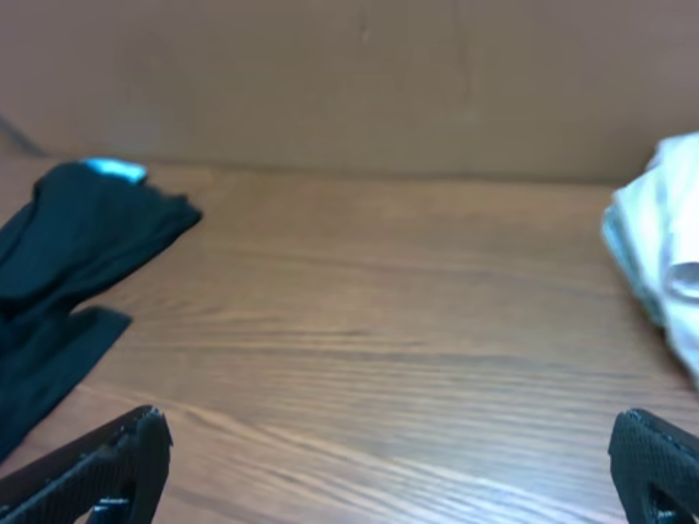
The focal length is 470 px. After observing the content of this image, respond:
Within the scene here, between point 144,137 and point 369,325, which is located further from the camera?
point 144,137

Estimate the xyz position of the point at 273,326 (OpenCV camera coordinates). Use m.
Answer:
(-0.085, 0.074, 0.547)

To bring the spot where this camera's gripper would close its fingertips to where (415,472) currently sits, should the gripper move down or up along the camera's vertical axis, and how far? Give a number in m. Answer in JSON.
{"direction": "down", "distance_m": 0.148}

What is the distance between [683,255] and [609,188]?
234mm

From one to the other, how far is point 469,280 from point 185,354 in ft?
1.09

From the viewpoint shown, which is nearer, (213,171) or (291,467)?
(291,467)

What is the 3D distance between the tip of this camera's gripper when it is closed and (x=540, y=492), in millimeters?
347

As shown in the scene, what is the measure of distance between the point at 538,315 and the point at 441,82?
275mm

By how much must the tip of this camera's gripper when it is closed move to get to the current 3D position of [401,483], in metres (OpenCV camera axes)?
(0.037, 0.156, 0.307)

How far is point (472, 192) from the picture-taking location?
61.1cm

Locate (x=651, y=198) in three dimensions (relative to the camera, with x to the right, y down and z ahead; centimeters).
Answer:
(29.2, -6.1, 43.1)

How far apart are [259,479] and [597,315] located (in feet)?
1.19

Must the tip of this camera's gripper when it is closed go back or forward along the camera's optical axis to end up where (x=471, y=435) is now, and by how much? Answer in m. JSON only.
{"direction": "forward", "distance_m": 0.318}

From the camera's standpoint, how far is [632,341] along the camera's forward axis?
42.9 centimetres

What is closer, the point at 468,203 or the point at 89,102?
the point at 468,203

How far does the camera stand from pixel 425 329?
49.4cm

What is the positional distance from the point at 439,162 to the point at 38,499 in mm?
604

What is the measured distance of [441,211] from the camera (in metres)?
0.60

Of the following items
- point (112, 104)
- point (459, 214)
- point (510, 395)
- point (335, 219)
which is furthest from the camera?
point (112, 104)

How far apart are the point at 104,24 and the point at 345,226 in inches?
15.35

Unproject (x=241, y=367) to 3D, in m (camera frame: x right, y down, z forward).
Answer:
(-0.115, 0.114, 0.520)

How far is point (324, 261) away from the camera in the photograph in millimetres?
593

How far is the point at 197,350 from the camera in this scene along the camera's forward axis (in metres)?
0.55

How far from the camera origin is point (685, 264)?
1.145 feet

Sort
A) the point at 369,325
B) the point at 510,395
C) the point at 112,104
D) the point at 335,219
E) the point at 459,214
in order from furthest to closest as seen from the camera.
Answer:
the point at 112,104 → the point at 335,219 → the point at 459,214 → the point at 369,325 → the point at 510,395

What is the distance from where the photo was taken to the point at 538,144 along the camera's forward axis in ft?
1.80

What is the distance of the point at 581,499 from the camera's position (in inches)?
14.10
